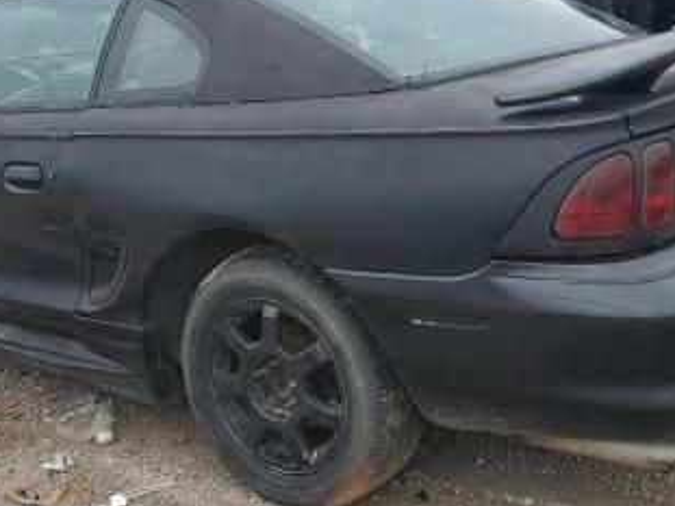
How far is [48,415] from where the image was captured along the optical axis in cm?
367

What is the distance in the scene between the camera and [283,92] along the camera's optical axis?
2.75 metres

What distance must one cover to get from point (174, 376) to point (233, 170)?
0.78 metres

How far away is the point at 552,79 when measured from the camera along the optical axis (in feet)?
8.13

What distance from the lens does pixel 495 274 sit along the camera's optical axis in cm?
240

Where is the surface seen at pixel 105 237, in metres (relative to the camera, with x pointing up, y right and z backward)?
(0.04, -0.66, -3.05)

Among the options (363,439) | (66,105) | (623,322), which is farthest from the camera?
(66,105)

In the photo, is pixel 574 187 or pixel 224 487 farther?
pixel 224 487

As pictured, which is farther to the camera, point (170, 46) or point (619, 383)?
point (170, 46)

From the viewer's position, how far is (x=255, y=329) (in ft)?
9.50

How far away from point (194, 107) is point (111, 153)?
29 cm

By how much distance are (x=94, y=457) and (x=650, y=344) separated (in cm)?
183

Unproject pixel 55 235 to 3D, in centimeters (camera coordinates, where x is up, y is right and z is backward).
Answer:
(5, -84, -318)

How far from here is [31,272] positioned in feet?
10.8

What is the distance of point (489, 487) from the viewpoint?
305cm

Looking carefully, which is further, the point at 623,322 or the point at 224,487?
the point at 224,487

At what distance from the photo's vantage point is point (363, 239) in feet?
8.32

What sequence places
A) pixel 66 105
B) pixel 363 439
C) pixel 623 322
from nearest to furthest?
pixel 623 322
pixel 363 439
pixel 66 105

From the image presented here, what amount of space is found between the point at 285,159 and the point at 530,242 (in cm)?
65

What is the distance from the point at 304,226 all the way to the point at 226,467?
89 centimetres

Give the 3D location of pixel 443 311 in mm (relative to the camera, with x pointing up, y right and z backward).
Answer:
(-131, 237, -2460)

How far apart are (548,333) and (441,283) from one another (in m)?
0.26

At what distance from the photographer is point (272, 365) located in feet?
9.46
